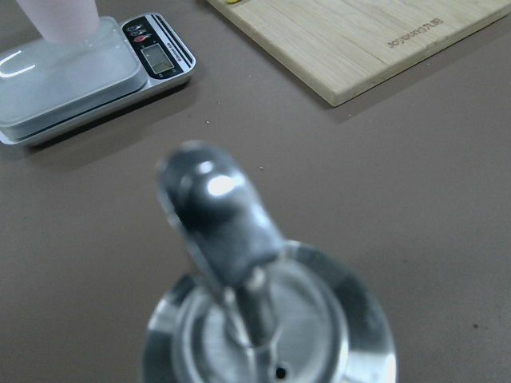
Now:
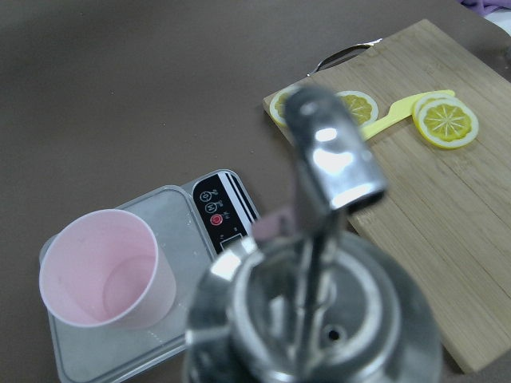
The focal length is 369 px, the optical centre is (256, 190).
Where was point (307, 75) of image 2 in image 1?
out of view
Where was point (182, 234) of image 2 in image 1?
[108, 39]
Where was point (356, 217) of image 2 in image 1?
[253, 27]
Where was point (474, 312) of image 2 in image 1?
[339, 63]
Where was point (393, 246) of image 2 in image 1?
[280, 38]
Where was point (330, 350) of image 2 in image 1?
out of view
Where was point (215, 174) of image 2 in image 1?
[143, 16]
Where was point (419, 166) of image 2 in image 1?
out of view
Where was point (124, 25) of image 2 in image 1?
out of view
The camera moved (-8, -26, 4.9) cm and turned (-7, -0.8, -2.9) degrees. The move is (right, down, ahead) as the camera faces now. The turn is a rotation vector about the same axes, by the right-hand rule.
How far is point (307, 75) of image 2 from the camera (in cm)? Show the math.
Same point in image 1: out of view, so can't triangulate
Depth: about 45.5 cm
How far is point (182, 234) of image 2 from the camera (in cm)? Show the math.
Same point in image 1: (108, 39)
Lens distortion: small
Without the rotation = (108, 39) rotated by (7, 0.8, 2.9) degrees = (114, -23)
Shift in y = -23 - 234 = -257 px
Pixels from centre = -23 - 190 = -213 px
Depth = (focal length * move down - pixels from centre * move ahead) / shift = (369 * (-26) - (-213) * 4.9) / (-257) = (-9594 - (-1043.7)) / (-257) = -8550.3 / (-257) = 33.3 cm
